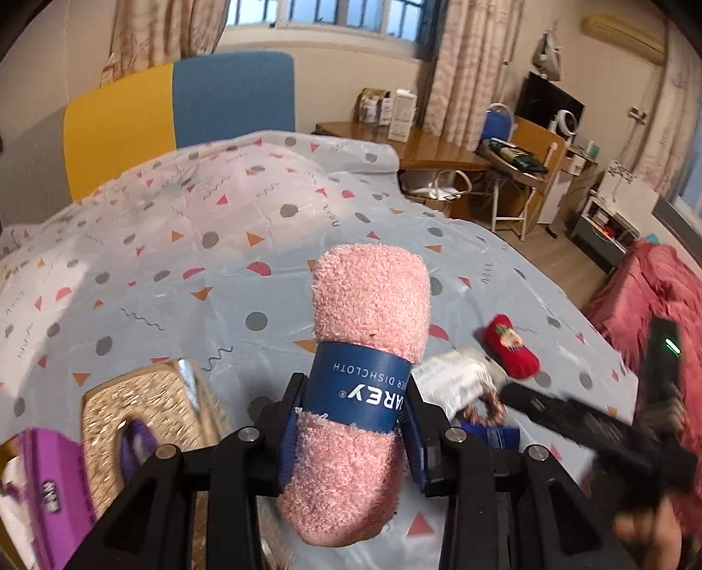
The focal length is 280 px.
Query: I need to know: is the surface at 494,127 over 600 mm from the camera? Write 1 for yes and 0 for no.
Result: 1
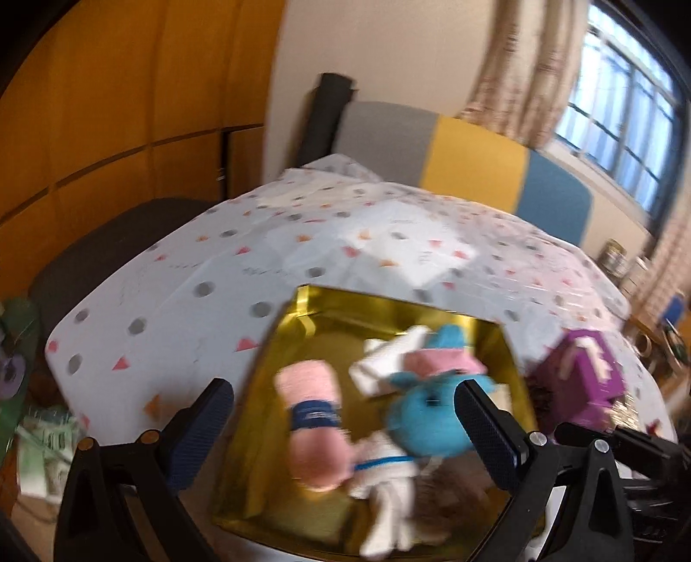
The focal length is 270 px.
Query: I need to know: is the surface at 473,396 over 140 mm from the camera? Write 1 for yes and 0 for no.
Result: 0
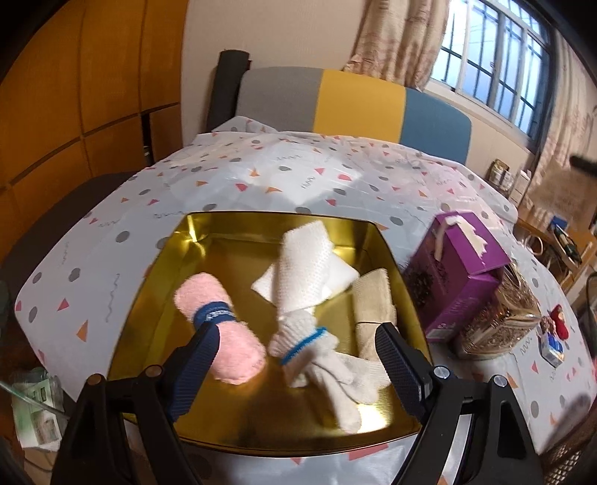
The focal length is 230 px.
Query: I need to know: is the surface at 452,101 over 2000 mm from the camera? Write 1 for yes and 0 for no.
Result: 0
